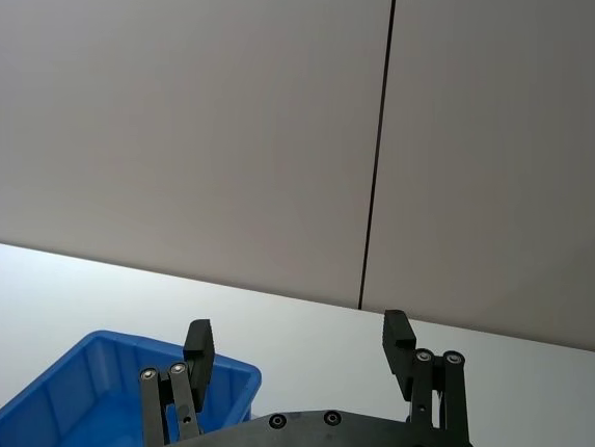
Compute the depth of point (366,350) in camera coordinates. 49.0cm
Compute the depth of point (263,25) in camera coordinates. 47.0cm
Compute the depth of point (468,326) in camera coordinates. 54.3cm
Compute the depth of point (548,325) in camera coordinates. 51.3cm
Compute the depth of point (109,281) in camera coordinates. 60.3cm
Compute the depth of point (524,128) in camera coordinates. 43.8cm
